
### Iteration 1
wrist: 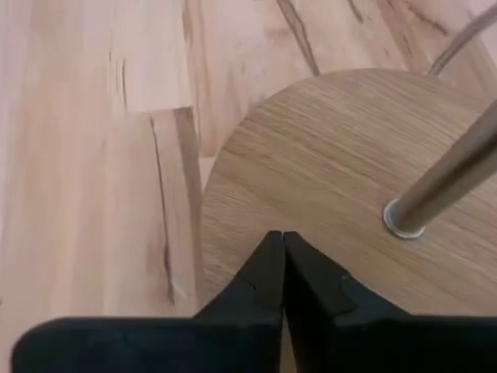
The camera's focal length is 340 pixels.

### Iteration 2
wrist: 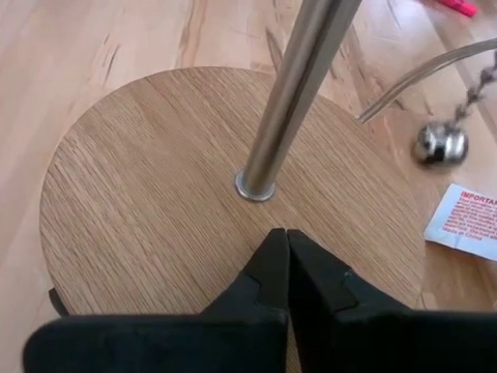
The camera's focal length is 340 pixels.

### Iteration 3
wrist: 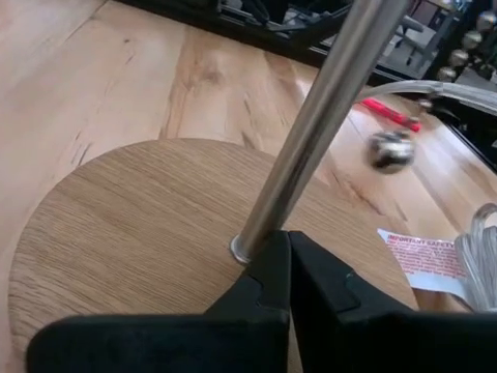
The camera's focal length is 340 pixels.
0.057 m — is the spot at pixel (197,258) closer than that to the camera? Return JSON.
{"estimate": false}
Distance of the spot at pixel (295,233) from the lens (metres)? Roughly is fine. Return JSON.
{"estimate_m": 0.10}
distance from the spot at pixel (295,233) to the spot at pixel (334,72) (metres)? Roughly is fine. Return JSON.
{"estimate_m": 0.05}
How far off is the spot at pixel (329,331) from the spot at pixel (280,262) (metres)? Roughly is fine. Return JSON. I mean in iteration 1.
{"estimate_m": 0.02}
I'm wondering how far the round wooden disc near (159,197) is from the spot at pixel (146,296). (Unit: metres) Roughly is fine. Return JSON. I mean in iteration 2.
{"estimate_m": 0.03}
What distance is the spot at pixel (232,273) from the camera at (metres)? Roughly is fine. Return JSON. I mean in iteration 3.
{"estimate_m": 0.11}
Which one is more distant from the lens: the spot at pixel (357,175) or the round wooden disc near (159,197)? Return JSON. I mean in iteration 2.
{"estimate": "spot at pixel (357,175)"}
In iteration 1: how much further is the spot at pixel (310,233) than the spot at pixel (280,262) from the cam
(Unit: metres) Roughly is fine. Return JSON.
{"estimate_m": 0.03}
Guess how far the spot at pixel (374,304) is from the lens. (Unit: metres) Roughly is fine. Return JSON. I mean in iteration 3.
{"estimate_m": 0.06}
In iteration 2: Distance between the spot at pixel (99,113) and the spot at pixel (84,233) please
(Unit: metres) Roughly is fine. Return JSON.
{"estimate_m": 0.05}
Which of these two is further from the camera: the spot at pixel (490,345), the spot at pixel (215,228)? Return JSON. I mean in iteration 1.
{"estimate": "spot at pixel (215,228)"}
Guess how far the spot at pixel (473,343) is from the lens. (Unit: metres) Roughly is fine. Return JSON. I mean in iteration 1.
{"estimate_m": 0.04}
